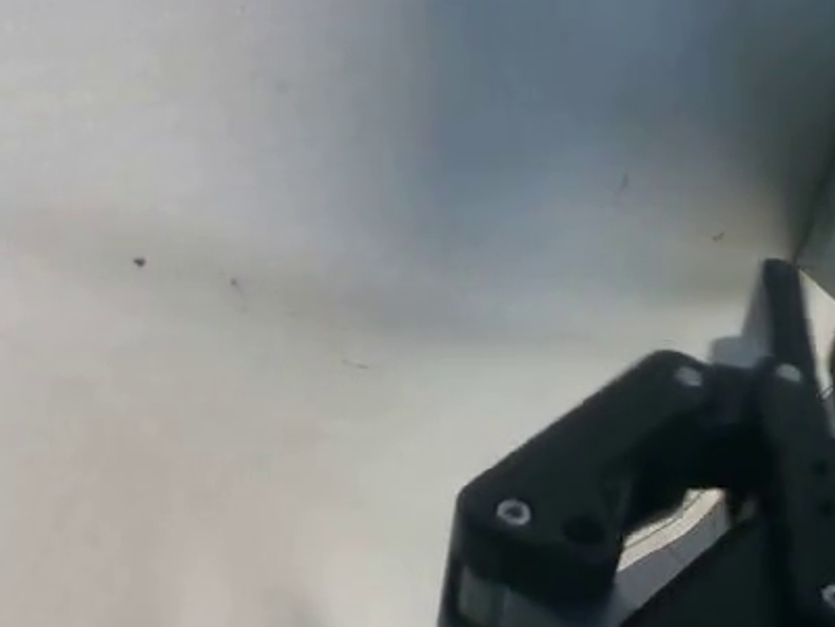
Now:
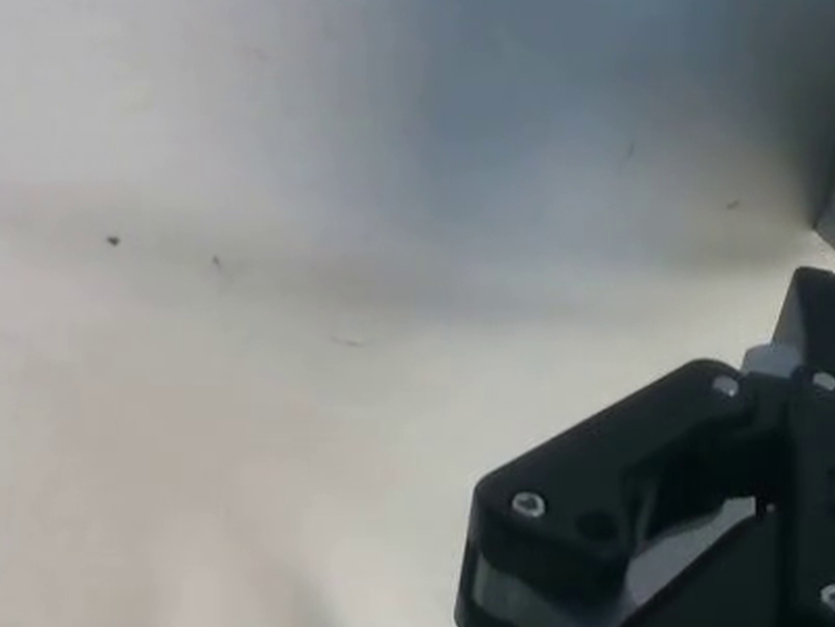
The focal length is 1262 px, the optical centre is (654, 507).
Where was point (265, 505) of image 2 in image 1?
[269, 524]
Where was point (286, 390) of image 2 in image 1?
[294, 410]
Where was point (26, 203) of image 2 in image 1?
[57, 224]
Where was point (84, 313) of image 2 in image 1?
[107, 332]
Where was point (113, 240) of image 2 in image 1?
[139, 261]
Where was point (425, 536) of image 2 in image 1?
[421, 557]
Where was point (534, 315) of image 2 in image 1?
[530, 340]
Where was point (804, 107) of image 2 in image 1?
[787, 143]
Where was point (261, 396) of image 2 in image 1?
[270, 416]
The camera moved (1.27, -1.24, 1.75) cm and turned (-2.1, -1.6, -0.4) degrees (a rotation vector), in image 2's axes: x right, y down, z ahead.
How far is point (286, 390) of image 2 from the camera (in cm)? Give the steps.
Match in image 1: (294, 410)
Lens distortion: small
Without the rotation = (294, 410) rotated by (2.1, 1.6, 0.4) degrees = (331, 362)
Disparity in x = 331 − 286 = 45 px
Pixels from centre = 331 − 654 = -323 px
Depth = (focal length × move right − pixels from centre × move ahead) / disparity = (1262 × 1.27 − (-323) × 1.75) / 45 = (1602.74 − (-565.25)) / 45 = 2167.99 / 45 = 48.2 cm
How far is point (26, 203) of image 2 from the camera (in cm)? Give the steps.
Match in image 1: (57, 224)
Lens distortion: small
Without the rotation = (57, 224) rotated by (2.1, 1.6, 0.4) degrees = (97, 175)
Disparity in x = 97 − 26 = 71 px
Pixels from centre = 97 − 654 = -557 px
Depth = (focal length × move right − pixels from centre × move ahead) / disparity = (1262 × 1.27 − (-557) × 1.75) / 71 = (1602.74 − (-974.75)) / 71 = 2577.49 / 71 = 36.3 cm
